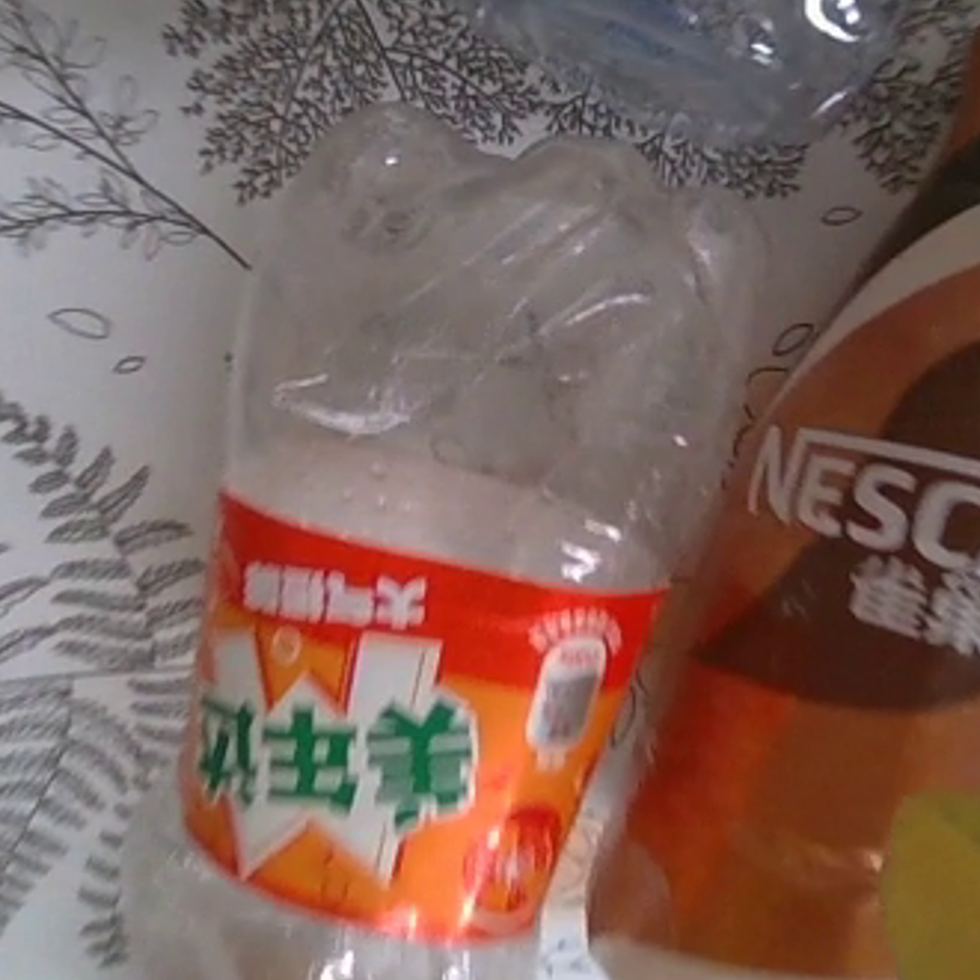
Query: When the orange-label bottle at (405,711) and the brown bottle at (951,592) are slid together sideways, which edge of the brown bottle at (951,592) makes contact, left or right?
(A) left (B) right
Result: (A)
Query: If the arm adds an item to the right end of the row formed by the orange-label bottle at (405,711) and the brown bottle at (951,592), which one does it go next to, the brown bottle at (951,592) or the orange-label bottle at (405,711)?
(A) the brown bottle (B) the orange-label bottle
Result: (A)
